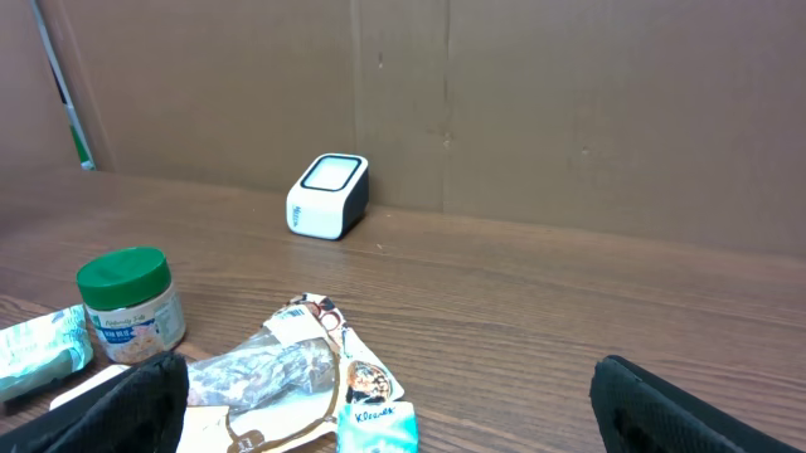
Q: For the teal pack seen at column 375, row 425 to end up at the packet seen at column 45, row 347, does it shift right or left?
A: left
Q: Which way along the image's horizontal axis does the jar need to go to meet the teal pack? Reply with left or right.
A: right
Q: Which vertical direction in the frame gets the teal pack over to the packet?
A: up
